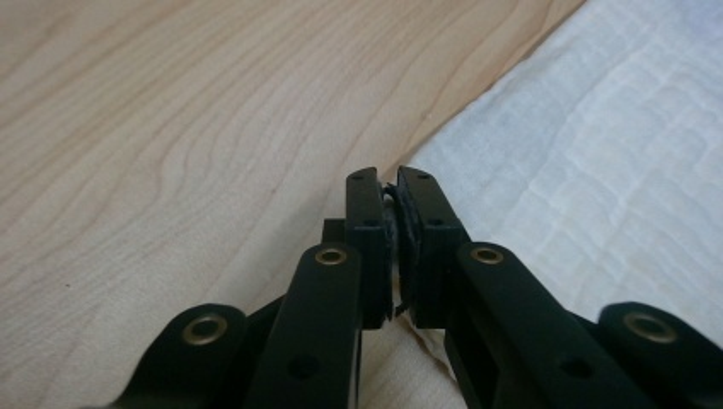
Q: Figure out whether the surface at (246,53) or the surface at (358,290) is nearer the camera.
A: The surface at (358,290) is in front.
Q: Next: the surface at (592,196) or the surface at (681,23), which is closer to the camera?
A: That would be the surface at (592,196).
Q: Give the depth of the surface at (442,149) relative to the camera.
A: It's 13.4 centimetres away.
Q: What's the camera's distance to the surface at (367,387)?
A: About 10.6 centimetres.
